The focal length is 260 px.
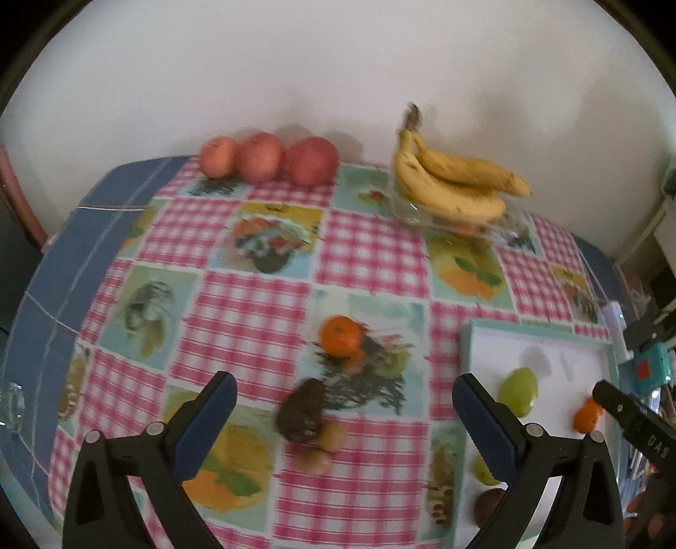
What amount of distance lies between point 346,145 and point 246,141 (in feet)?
0.53

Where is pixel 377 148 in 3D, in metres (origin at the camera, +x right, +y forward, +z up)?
(0.058, 0.376, 0.245)

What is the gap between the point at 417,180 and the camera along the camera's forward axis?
0.26 metres

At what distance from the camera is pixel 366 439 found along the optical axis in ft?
0.64

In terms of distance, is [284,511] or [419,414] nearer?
[284,511]

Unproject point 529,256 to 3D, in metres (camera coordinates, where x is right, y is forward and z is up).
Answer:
(0.300, 0.335, 0.066)

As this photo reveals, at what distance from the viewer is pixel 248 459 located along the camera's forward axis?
17.6 cm

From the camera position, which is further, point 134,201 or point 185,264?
point 134,201

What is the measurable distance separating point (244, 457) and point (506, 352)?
27.9 centimetres

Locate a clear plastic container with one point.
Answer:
(490, 226)

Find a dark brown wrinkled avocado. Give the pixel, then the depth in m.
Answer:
(301, 409), 0.180 m

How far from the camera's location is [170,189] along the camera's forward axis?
332 mm

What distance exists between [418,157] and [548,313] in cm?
26.8

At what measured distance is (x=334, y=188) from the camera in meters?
0.36

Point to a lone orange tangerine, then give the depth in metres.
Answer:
(341, 335), 0.213 metres

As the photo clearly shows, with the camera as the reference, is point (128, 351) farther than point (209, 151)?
No

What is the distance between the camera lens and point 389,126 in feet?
1.11

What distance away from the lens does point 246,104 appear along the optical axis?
1.056 feet

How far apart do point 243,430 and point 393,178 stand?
31.2 cm

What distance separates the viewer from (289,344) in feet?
0.76
